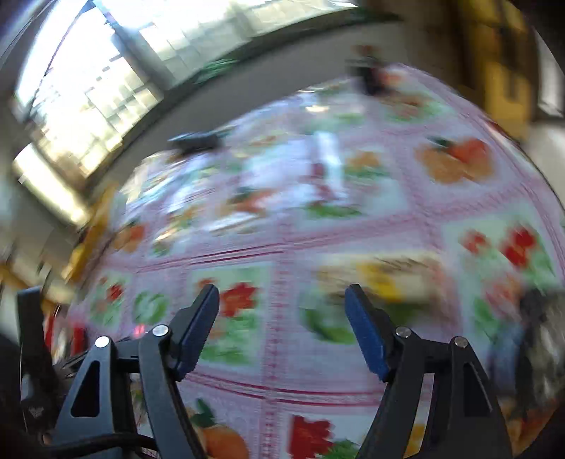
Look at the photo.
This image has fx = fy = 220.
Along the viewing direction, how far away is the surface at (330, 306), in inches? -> About 5.6 inches
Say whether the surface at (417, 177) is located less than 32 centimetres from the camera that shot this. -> Yes
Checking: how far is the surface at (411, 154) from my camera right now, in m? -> About 0.181 metres
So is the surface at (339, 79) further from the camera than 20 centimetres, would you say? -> Yes
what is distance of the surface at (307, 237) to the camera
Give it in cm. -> About 18.4 centimetres
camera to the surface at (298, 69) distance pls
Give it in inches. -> About 32.2 inches
